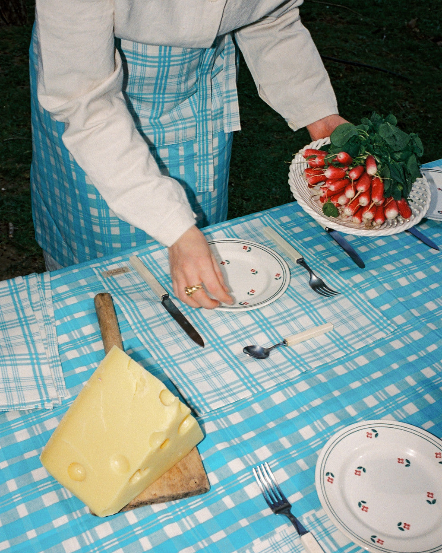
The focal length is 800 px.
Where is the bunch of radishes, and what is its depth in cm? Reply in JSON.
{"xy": [351, 188], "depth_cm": 150.4}
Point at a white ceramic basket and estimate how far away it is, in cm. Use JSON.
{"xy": [347, 224], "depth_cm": 152.5}
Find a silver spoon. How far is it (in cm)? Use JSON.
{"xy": [288, 341], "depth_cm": 137.4}
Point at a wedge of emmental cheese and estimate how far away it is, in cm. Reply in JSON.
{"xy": [118, 436], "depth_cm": 114.6}
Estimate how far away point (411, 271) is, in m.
1.546
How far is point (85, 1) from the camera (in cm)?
122.8
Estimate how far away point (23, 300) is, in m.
1.436
